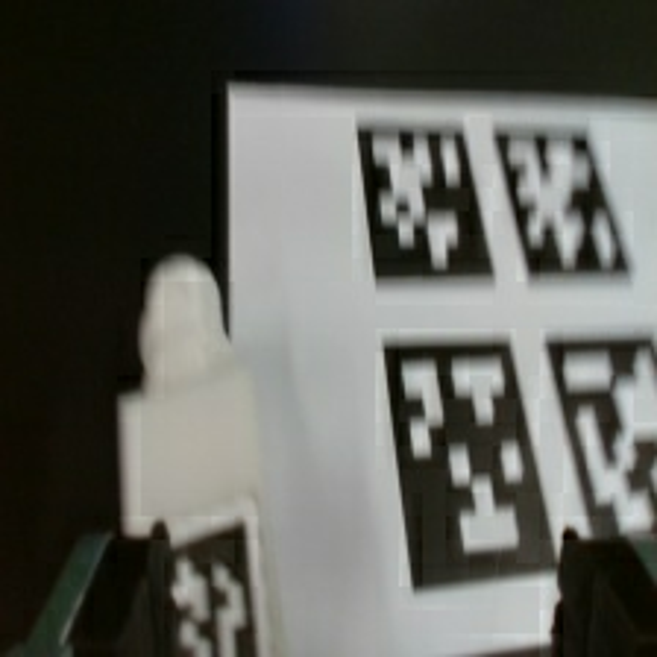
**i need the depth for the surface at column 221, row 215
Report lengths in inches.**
approximately 6.7 in

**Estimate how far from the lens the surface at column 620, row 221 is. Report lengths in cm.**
approximately 19.9 cm

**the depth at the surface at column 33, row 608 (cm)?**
approximately 11.8 cm

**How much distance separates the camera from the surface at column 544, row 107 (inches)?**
approximately 8.6 in

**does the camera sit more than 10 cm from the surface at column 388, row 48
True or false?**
true

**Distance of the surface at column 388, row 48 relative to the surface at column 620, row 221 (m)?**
approximately 0.110 m

